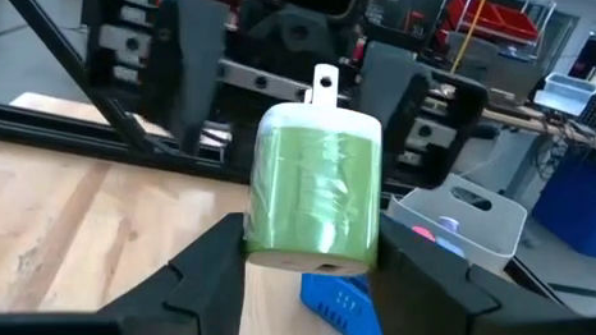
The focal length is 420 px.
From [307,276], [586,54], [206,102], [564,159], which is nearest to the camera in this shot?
[206,102]

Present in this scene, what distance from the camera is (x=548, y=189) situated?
3171 mm

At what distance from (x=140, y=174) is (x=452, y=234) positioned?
377 millimetres

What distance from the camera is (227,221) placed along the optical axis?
9.7 cm

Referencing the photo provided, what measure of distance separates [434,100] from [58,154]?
1.566 feet

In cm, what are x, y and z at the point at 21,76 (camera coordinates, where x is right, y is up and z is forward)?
(-184.6, 60.9, 257.8)

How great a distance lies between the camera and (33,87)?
2.492 m

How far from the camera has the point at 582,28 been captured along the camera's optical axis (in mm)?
5101

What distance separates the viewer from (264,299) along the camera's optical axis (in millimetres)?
388

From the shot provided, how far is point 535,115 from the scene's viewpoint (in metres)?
2.598

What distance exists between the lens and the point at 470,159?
332.0 centimetres

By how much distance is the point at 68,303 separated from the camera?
31.4cm

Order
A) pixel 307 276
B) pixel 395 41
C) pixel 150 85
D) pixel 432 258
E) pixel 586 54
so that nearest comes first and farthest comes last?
pixel 432 258 → pixel 150 85 → pixel 307 276 → pixel 395 41 → pixel 586 54

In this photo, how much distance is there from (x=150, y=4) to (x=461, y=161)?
345.3cm

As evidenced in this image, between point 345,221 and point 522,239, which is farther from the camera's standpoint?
point 522,239

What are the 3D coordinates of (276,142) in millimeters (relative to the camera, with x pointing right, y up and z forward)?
(-5, 6, 91)

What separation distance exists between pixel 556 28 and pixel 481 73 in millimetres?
3351

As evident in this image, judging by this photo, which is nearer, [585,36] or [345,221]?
[345,221]

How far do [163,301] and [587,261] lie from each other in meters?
3.448

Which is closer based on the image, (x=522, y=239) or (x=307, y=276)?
(x=307, y=276)

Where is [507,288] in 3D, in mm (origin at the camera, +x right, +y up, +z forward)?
(33, -19, 68)

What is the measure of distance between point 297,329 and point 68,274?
8.04 inches

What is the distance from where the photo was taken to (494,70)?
2.732 metres
